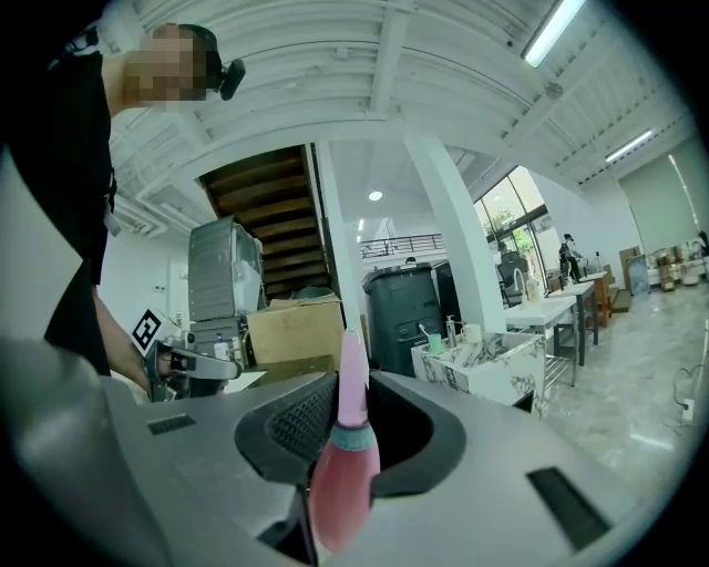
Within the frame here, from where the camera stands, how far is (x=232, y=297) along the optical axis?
1.079m

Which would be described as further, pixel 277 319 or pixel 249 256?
pixel 249 256

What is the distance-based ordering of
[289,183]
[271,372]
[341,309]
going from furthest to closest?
[289,183], [341,309], [271,372]

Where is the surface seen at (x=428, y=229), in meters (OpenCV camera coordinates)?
(2.812, -2.164, 5.891)

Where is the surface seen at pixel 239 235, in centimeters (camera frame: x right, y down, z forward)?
(-98.9, -44.3, 124.9)

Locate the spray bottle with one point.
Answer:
[342,487]

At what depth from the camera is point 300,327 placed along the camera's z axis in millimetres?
829

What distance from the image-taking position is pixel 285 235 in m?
2.166

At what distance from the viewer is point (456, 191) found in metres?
1.035

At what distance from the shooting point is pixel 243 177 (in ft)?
4.805

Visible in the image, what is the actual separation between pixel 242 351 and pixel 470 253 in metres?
1.492

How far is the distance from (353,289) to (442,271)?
34.67 inches

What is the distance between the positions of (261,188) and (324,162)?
2.966 feet

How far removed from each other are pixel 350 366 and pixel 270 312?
845 mm

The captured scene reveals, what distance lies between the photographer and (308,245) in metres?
2.283

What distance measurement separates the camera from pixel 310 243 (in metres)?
2.288

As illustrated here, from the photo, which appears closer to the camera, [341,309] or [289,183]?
[341,309]

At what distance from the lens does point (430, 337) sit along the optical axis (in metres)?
0.802
